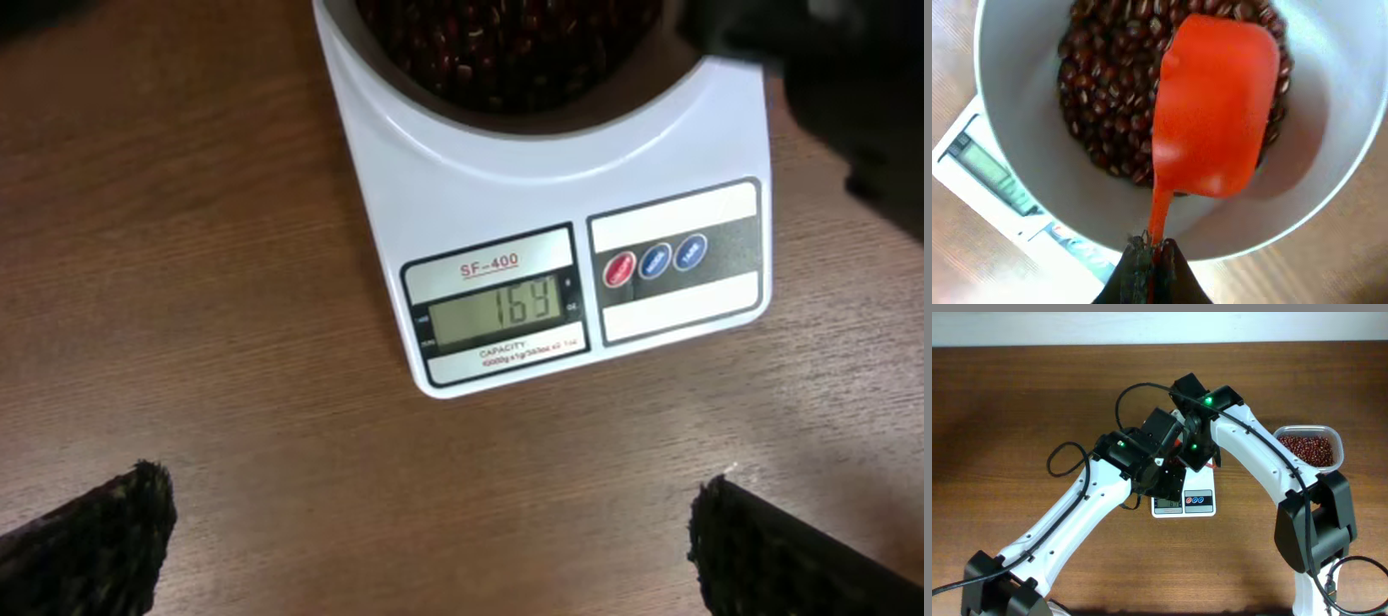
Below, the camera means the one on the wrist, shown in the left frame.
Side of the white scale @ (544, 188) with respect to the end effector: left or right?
right
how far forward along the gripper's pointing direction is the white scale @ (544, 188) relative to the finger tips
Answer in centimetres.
13.5 cm
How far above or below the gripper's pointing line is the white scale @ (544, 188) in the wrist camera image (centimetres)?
2.1 cm up
